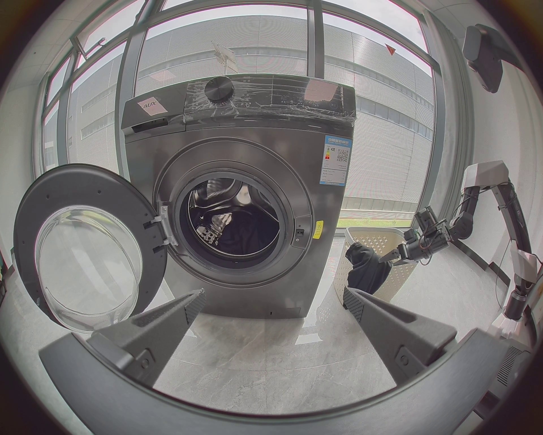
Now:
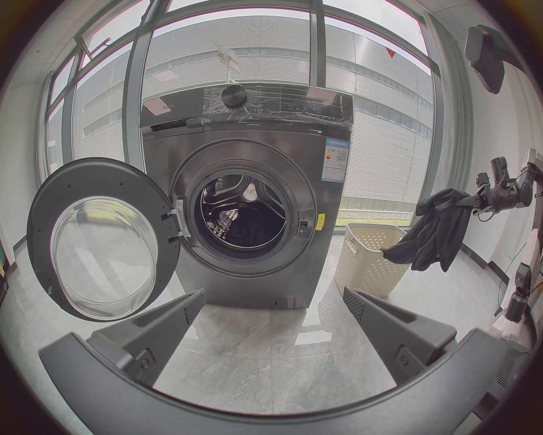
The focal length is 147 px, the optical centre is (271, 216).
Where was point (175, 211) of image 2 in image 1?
[159, 218]
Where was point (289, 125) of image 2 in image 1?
[282, 120]
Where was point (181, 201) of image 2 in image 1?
[165, 208]
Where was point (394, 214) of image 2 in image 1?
[393, 213]
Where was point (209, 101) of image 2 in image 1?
[192, 96]
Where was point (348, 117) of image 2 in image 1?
[349, 111]
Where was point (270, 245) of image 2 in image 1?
[264, 254]
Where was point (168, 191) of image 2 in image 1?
[152, 196]
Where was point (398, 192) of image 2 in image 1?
[398, 193]
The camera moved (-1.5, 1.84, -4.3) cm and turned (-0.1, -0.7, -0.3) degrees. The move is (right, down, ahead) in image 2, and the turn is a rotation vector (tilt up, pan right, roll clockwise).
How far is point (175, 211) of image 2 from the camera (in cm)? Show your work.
Same point in image 1: (159, 218)
Lens distortion: too large to triangulate
Depth ≈ 39.0 cm
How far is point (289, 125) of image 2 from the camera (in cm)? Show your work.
Same point in image 1: (282, 120)
Lens distortion: too large to triangulate
Depth ≈ 30.9 cm
